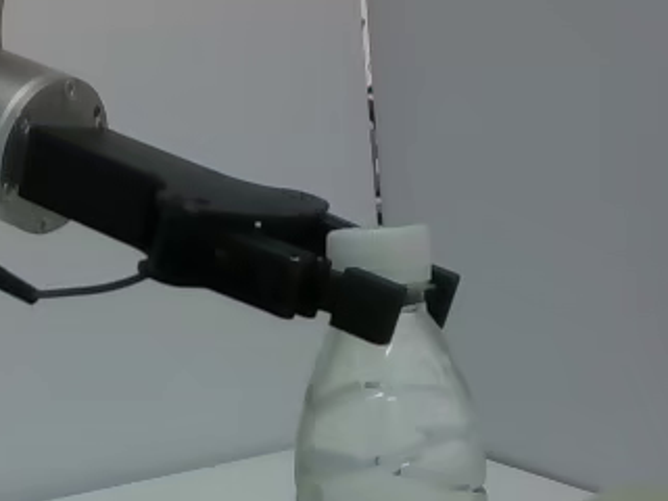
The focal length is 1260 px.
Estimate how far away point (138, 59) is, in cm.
85.5
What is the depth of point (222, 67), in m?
0.88
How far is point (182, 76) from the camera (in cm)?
86.9
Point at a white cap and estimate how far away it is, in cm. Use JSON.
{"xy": [378, 251], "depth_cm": 39.3}
